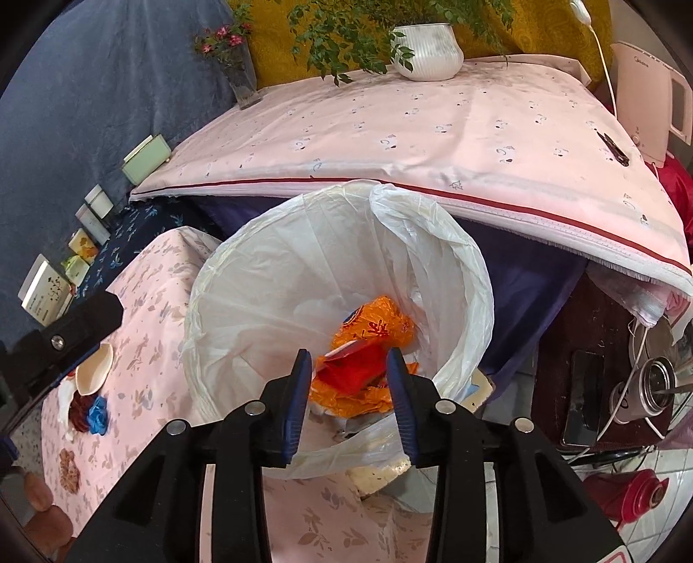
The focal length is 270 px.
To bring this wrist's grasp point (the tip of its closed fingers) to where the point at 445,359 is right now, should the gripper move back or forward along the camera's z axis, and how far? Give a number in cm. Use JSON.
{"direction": "forward", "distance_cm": 9.7}

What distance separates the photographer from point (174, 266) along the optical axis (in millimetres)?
314

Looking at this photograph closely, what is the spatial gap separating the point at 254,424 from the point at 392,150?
0.857ft

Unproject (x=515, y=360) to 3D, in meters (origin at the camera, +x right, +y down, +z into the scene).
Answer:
(0.389, 0.160, 0.524)

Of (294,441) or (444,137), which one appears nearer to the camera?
(294,441)

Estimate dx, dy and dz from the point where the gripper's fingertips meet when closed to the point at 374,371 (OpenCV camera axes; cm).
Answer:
(3.2, 6.4, 19.8)

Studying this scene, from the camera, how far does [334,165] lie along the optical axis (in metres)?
0.252

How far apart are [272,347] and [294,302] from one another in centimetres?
7.0

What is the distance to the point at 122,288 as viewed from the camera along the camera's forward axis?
1.137ft

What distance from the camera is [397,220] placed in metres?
0.229

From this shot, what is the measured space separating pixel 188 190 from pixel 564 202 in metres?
0.566

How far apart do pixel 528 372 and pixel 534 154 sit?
2.686 ft

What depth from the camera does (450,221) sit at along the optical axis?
185 millimetres

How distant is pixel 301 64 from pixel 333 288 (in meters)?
0.972

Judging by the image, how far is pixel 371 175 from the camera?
0.235m

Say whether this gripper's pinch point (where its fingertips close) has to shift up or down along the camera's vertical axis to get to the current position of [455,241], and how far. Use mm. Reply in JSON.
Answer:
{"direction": "up", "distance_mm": 71}

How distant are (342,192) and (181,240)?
296 millimetres

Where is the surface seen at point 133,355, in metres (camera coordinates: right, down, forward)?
(-0.258, 0.077, 0.239)

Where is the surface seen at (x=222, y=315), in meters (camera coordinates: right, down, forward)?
(-0.126, 0.024, 0.247)

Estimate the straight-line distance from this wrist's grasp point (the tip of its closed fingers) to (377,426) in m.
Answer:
0.035

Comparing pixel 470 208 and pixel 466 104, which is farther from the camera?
pixel 466 104

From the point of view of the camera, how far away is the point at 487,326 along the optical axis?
0.131 meters

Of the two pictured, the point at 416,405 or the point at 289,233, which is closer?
the point at 416,405

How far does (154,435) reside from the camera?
17.0 cm

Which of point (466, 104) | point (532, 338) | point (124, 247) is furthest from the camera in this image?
point (124, 247)

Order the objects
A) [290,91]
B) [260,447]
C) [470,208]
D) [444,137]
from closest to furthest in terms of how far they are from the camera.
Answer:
[260,447], [470,208], [444,137], [290,91]

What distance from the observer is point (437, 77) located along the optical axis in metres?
0.398
